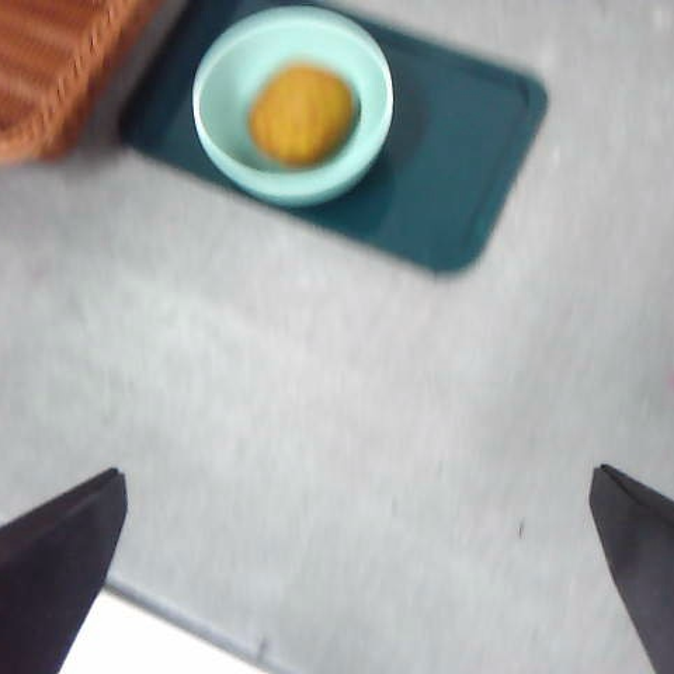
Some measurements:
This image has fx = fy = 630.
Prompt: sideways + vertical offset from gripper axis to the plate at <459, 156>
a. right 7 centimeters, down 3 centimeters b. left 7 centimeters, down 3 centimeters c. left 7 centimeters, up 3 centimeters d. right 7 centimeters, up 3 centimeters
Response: d.

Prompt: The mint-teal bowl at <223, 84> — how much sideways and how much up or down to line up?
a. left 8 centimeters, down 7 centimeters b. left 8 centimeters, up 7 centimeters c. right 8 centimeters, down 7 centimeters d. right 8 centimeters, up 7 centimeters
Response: b.

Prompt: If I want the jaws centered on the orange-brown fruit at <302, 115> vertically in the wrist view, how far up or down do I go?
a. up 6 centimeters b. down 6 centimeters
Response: a.

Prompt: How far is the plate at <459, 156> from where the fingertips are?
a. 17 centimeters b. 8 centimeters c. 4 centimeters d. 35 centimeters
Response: d.

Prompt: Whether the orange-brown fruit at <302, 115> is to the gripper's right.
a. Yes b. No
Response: b.

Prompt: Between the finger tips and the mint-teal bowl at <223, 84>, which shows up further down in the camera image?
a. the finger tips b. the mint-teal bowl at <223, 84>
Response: a.

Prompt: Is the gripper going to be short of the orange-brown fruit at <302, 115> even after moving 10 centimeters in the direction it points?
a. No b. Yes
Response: b.

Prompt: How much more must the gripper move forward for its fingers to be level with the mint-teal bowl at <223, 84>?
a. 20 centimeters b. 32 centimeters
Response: b.

